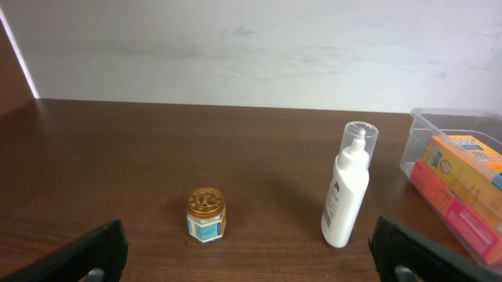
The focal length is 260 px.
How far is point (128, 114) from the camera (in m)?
0.579
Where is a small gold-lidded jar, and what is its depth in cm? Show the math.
Location: (206, 219)
Edge pixels: (204, 188), (207, 241)
Size in the image = √((207 − 204)² + (241 − 188)²) = 53 px
True size ≈ 5.9 cm
Depth = focal length × true size ÷ size in the image = 260 × 5.9 ÷ 53 = 28.9 cm
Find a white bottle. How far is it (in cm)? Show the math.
Location: (351, 176)
Edge pixels: (332, 180), (365, 188)
Size in the image = √((365 − 332)² + (188 − 180)²) = 34 px
True size ≈ 3.2 cm
Depth = focal length × true size ÷ size in the image = 260 × 3.2 ÷ 34 = 24.5 cm
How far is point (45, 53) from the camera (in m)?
0.598
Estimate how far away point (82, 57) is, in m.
0.597
